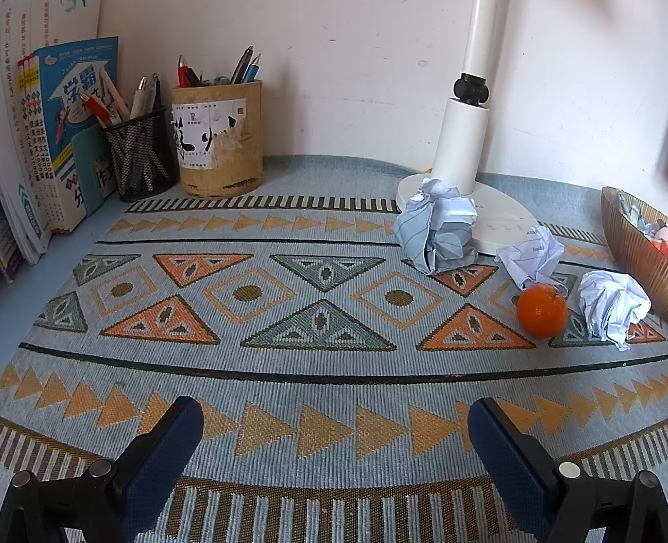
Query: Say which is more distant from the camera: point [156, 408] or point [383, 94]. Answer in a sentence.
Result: Point [383, 94] sits farther back.
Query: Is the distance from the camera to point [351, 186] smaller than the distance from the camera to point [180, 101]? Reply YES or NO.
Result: NO
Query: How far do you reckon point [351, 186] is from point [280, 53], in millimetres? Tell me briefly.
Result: Roughly 181 millimeters in a straight line.
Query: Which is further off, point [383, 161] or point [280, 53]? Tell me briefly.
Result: Probably point [383, 161].
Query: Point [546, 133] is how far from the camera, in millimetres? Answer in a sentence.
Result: It's 347 millimeters away.
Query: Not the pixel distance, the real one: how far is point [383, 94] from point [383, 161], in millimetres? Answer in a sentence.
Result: It's about 86 millimeters.
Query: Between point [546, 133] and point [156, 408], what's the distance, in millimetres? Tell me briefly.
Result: Looks like 506 millimeters.
